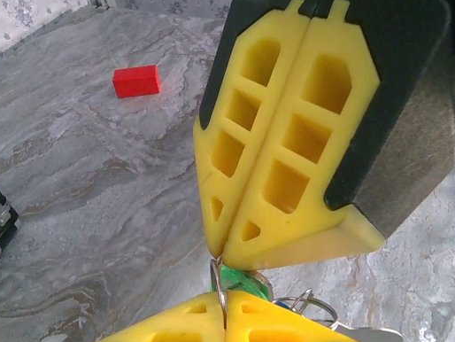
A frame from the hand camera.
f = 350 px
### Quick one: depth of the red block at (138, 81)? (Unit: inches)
approximately 18.8 in

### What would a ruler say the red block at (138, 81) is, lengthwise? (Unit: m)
approximately 0.062 m

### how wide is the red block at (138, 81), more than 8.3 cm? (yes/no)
no

